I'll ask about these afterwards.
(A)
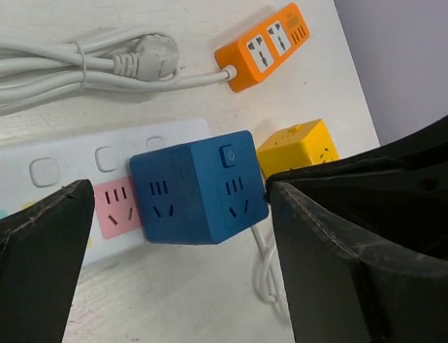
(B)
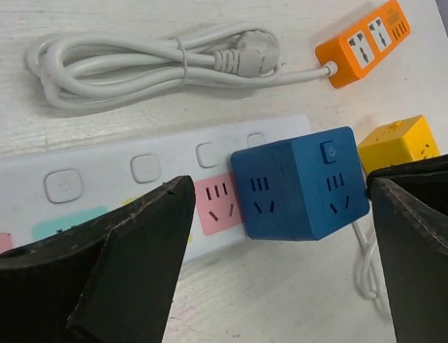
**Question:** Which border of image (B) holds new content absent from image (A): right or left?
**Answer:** left

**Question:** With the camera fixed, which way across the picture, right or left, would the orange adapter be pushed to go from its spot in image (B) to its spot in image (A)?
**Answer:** left

